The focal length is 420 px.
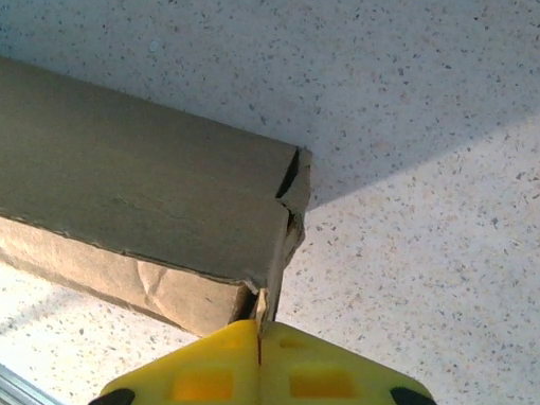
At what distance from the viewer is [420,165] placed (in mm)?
268

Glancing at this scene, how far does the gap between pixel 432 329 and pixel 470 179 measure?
0.102 metres

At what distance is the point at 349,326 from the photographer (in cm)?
28.9

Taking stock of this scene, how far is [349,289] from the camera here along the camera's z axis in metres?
0.285

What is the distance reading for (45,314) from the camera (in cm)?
32.1

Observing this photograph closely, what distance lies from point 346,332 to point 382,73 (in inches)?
6.85

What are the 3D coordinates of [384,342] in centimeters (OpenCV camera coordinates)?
(7.8, 9.5, 28.7)

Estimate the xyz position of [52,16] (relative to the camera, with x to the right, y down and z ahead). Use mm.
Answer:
(-158, -135, 288)

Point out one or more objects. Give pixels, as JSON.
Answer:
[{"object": "box", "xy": [94, 175]}]

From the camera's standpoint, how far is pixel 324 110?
0.891 ft

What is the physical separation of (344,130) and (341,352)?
212 mm

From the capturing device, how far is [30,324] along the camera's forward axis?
1.064 feet

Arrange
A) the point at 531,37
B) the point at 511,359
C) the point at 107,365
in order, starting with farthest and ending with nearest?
1. the point at 107,365
2. the point at 511,359
3. the point at 531,37

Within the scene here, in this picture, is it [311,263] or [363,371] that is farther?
[311,263]

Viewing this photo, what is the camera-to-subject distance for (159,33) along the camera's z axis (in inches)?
10.99

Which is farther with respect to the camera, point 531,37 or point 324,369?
point 531,37

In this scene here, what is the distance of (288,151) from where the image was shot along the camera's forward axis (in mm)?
263

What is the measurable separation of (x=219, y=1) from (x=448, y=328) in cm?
26.5
